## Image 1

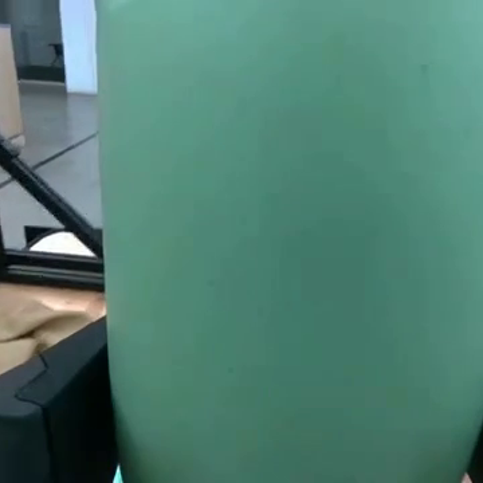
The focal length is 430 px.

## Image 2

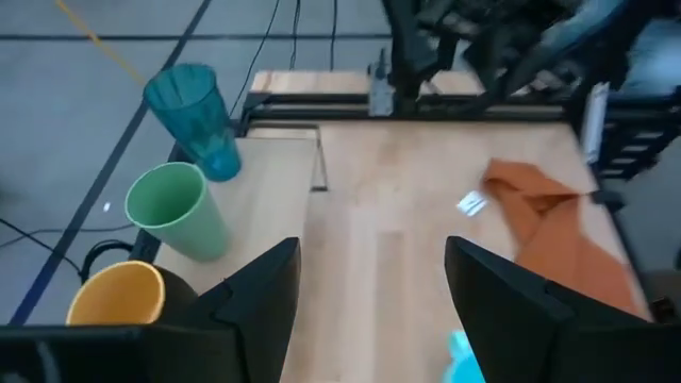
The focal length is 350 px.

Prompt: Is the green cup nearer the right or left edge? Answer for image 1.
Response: right

